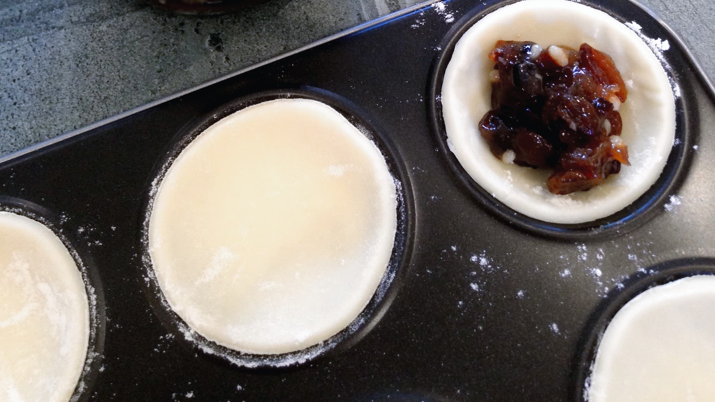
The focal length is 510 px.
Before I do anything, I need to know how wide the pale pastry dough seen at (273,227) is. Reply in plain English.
roughly 2.6 inches
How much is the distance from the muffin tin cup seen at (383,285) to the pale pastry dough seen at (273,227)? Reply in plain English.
1.2 inches or so.
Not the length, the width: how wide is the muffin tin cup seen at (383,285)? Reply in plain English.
roughly 2.8 inches
